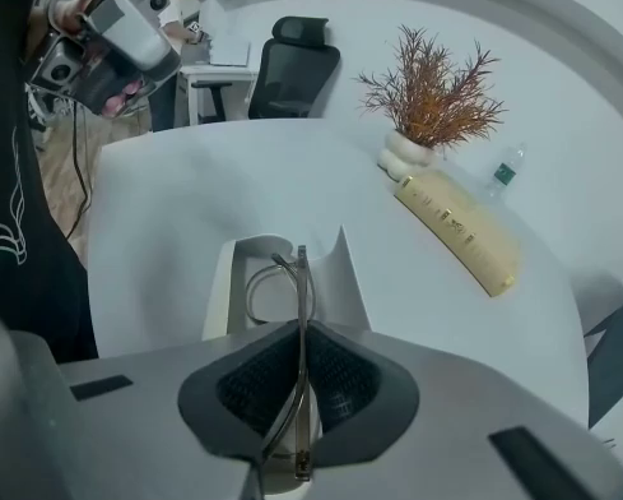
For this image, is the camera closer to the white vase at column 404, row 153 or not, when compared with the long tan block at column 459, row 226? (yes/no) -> No
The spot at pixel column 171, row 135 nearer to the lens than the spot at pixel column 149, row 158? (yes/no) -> No
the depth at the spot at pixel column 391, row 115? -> 0.308 meters
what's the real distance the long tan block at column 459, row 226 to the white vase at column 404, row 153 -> 0.163 meters
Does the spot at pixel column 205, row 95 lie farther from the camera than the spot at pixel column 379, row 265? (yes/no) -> Yes
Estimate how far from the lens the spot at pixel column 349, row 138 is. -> 0.446 meters
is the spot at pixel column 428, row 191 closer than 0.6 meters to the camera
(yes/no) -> Yes
